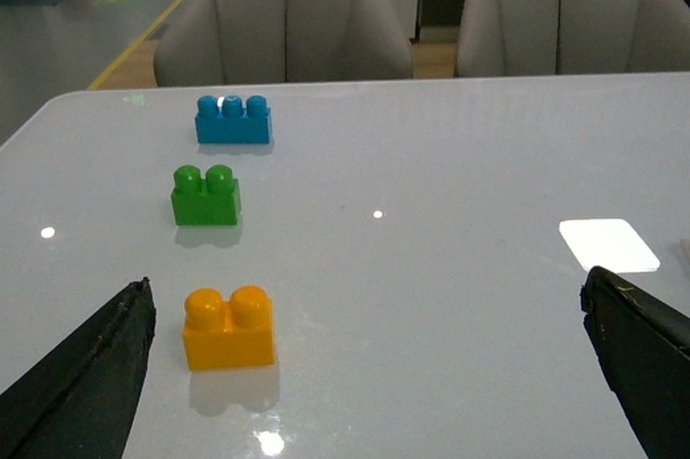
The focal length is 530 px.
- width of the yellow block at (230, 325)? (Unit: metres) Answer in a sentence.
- The physical width of the yellow block at (230, 325) comes out to 0.064 m.
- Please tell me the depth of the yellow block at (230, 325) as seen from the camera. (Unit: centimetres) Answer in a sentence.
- The yellow block at (230, 325) appears at a camera distance of 37.5 cm.
